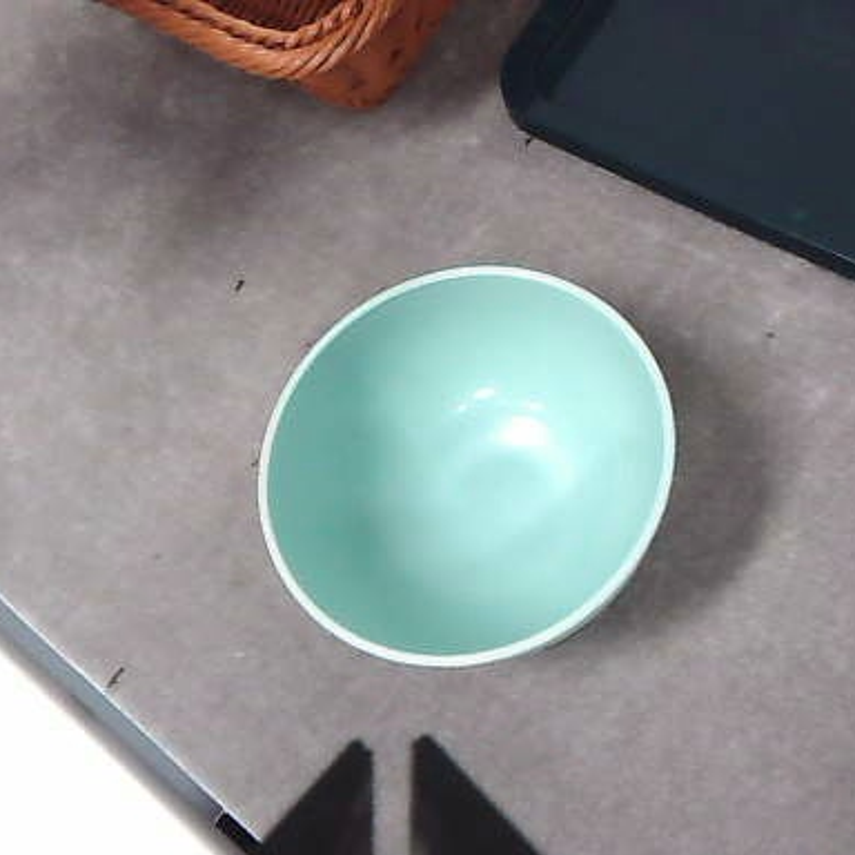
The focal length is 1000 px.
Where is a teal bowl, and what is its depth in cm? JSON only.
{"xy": [464, 466], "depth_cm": 33.8}
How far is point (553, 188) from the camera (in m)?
0.361
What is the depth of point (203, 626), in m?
0.355
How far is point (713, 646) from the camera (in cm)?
29.7
